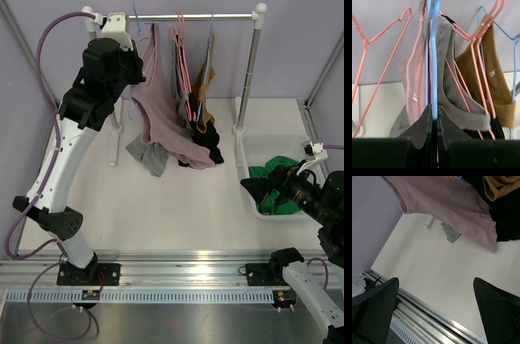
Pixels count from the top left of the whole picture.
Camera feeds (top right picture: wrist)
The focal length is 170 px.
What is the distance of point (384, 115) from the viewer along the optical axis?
0.622 meters

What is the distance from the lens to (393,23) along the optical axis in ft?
1.469

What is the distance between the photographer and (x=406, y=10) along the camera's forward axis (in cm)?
44.2

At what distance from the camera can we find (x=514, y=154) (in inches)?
1.25

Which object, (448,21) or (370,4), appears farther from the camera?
(370,4)

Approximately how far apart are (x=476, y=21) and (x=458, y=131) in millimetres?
502

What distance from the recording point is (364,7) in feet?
1.361

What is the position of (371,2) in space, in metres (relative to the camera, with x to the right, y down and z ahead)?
(-0.153, -0.195, 0.407)

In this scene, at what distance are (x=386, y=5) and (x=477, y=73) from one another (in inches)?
11.52

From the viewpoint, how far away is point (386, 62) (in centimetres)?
59.7

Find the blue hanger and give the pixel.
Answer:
[434, 47]

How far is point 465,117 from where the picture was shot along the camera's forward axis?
0.360 meters

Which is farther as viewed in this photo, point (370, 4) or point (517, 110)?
point (517, 110)

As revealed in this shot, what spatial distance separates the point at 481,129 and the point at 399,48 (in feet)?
1.234

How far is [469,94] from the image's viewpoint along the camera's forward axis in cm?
37.1

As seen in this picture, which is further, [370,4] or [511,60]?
[511,60]

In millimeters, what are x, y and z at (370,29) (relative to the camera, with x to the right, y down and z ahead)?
(-180, -150, 469)

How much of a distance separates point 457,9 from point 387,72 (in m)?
0.341
